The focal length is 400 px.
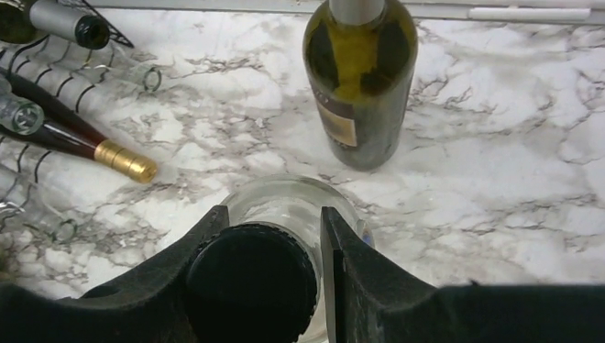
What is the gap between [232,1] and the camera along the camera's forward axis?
0.505 m

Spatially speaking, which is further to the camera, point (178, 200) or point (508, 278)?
point (178, 200)

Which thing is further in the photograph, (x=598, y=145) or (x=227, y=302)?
(x=598, y=145)

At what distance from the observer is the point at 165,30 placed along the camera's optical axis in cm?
51.1

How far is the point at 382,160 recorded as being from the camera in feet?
1.291

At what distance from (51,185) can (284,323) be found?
0.493m

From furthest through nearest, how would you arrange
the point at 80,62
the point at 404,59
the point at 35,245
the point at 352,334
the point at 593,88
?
the point at 80,62
the point at 35,245
the point at 593,88
the point at 404,59
the point at 352,334

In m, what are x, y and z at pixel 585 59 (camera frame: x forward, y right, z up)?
(0.413, 0.292, 0.116)

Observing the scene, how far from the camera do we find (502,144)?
404mm

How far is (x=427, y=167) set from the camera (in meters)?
0.411

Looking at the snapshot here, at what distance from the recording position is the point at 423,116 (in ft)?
1.396

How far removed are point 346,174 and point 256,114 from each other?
0.416ft

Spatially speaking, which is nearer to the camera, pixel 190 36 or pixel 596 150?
pixel 596 150

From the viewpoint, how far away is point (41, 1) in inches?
13.50

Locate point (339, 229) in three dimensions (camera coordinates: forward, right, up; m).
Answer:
(0.116, 0.011, -0.017)

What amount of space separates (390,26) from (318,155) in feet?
0.727

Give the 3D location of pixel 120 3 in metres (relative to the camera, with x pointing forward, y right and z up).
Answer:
(0.537, -0.253, 0.234)

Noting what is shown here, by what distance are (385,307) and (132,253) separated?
44.3cm

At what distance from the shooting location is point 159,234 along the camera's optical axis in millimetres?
439

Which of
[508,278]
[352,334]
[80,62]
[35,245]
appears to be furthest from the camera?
[80,62]

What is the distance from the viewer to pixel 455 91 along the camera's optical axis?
0.427 metres

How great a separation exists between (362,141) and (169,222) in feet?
0.797

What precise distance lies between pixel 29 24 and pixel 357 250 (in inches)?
15.61
